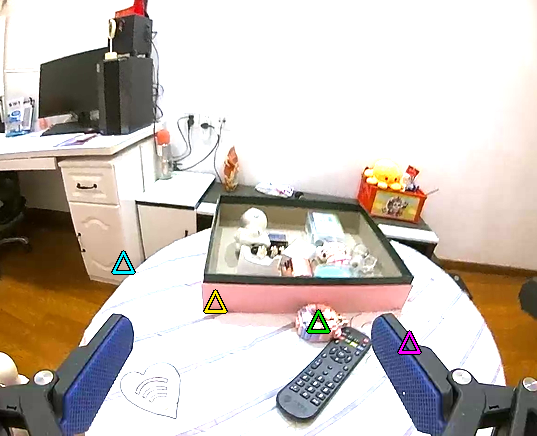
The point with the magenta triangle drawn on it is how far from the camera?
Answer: 3.3 inches.
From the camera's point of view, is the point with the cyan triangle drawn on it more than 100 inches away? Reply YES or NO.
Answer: NO.
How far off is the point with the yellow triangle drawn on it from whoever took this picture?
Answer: 13.3 inches.
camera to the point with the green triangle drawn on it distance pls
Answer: 12.9 inches.
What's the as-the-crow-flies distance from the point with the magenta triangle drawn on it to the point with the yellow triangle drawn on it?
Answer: 11.3 inches.
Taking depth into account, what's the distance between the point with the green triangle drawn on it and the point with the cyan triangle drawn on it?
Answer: 46.8 inches.
